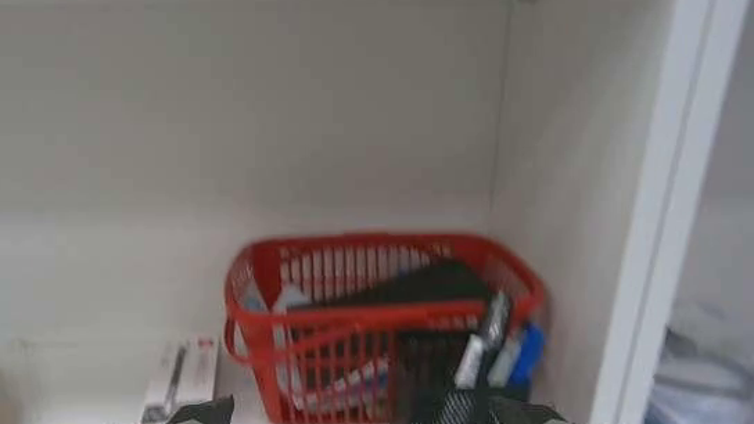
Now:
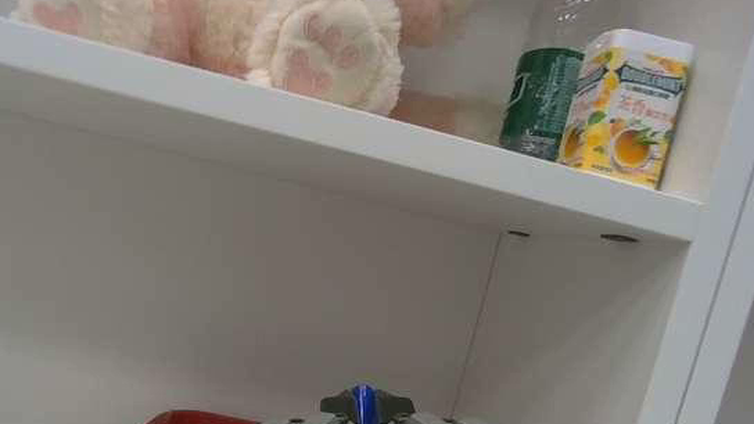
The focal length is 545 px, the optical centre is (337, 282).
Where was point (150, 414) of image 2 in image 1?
[233, 251]
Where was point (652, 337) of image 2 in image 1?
[653, 63]
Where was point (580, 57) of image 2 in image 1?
out of view
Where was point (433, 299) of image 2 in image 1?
[455, 86]
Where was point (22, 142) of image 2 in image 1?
[42, 34]
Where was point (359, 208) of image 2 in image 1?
[368, 13]
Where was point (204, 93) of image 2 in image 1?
out of view
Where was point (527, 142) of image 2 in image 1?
out of view
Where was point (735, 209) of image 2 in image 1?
out of view
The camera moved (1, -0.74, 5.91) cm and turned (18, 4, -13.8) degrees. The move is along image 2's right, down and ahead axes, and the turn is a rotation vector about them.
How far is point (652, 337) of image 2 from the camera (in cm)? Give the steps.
Same point in image 1: (653, 63)
Lens distortion: small
Corrected for the turn = (653, 63) rotated by (-18, -4, 13.8) degrees = (609, 316)
Shift in x = 609 - 652 = -43 px
Pixels from centre = 609 - 337 = 272 px
Depth = (focal length * move right - pixels from centre * move ahead) / shift = (545 * 1 - 272 * 5.91) / (-43) = (545 - 1607.52) / (-43) = -1062.52 / (-43) = 24.7 cm
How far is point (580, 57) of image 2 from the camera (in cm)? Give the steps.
Same point in image 1: out of view, so can't triangulate
Depth ≈ 32.0 cm
